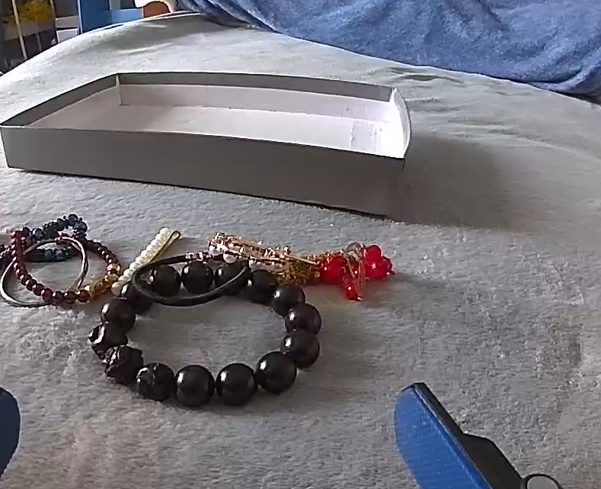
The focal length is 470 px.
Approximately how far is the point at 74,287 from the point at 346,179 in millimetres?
159

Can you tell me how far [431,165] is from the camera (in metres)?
0.365

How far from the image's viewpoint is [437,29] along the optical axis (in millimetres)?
902

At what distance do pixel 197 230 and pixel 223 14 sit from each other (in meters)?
0.966

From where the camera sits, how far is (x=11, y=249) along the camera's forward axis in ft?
0.686

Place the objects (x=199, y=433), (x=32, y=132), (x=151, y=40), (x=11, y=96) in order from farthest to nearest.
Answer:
(x=151, y=40) → (x=11, y=96) → (x=32, y=132) → (x=199, y=433)

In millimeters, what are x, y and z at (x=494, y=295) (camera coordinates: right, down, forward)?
(98, 24, 220)

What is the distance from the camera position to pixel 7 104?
46.4 centimetres

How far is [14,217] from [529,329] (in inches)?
11.57

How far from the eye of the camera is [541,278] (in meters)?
0.237

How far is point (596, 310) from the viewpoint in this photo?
216mm

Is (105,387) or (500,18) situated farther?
(500,18)

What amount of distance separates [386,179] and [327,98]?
0.639 feet

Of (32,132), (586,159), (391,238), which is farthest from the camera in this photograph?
(586,159)

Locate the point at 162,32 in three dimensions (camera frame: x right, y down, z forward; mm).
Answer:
(-265, -440, 865)

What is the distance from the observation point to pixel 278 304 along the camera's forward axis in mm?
194

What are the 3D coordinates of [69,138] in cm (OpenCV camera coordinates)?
(-15.4, -7.4, 28.5)

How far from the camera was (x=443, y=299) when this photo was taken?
0.704 feet

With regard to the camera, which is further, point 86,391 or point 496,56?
point 496,56

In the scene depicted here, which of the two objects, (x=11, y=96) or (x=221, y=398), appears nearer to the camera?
(x=221, y=398)

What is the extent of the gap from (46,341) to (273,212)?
0.149m

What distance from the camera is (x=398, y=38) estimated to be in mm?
934

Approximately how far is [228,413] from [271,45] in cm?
84.5
